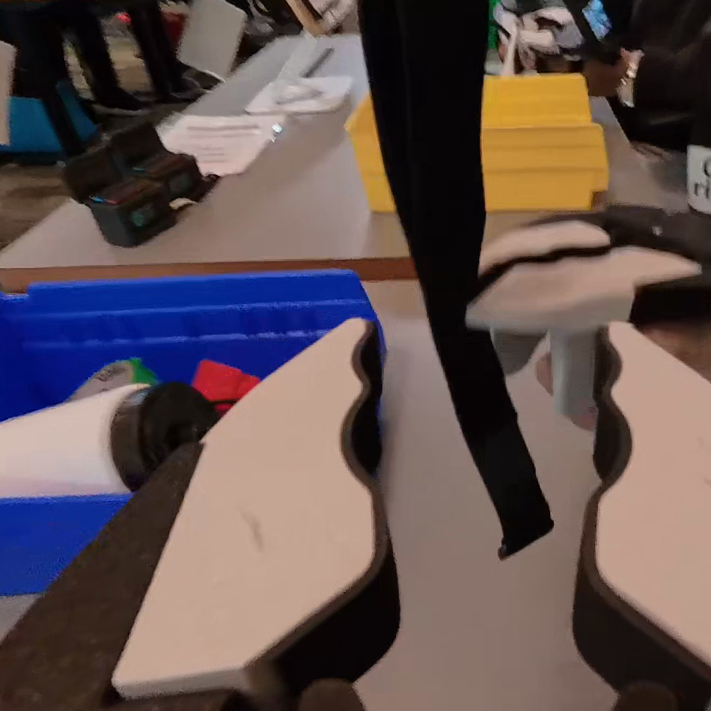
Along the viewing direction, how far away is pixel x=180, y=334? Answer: 52.1 cm
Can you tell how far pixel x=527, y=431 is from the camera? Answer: 43.7 cm
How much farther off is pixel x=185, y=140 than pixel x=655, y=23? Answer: 22.4 cm
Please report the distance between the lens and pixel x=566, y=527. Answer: 36.5 cm
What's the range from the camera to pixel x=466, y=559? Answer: 36.4 cm
